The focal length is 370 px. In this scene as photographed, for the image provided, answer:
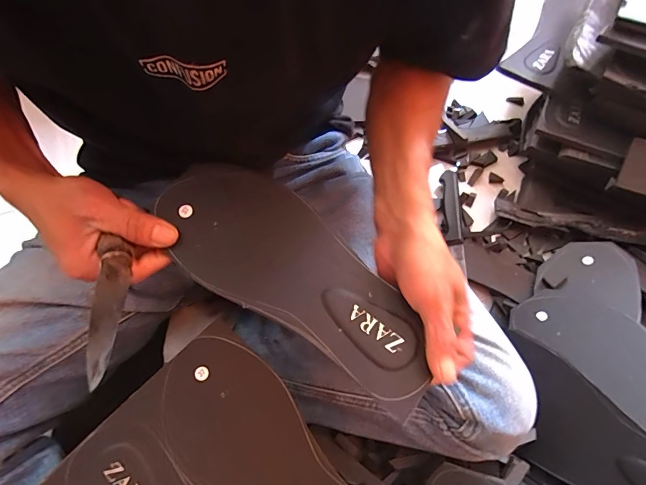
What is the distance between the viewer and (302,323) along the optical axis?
0.925ft

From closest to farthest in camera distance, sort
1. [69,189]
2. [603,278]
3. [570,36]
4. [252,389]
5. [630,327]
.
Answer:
[69,189]
[252,389]
[630,327]
[603,278]
[570,36]

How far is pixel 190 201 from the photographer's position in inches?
12.22

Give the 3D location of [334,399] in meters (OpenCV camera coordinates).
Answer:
(0.012, 0.153, 0.366)

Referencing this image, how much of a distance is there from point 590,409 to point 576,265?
0.574ft

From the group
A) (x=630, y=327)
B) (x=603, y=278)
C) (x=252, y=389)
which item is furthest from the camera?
(x=603, y=278)

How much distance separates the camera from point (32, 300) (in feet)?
1.14

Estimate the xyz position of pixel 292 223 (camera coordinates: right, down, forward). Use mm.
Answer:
(-25, -15, 310)

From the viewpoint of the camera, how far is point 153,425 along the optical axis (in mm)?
301

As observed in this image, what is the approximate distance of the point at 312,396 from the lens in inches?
14.95

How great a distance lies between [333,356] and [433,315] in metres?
0.08

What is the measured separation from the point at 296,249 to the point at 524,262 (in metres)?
0.34

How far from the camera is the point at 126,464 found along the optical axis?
0.30 metres

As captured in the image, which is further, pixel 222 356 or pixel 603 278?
pixel 603 278

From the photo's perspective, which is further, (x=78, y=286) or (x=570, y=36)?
(x=570, y=36)

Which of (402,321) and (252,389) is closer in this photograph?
(402,321)

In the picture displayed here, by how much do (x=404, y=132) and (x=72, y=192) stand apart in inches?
10.28

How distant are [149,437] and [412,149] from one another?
0.31m

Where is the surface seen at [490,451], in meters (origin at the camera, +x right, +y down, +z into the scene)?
(0.143, 0.179, 0.316)

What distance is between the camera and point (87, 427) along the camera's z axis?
0.39 m

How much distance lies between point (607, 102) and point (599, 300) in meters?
0.23

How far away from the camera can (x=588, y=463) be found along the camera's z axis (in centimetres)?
32.1

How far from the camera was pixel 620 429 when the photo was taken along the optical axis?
1.017 feet
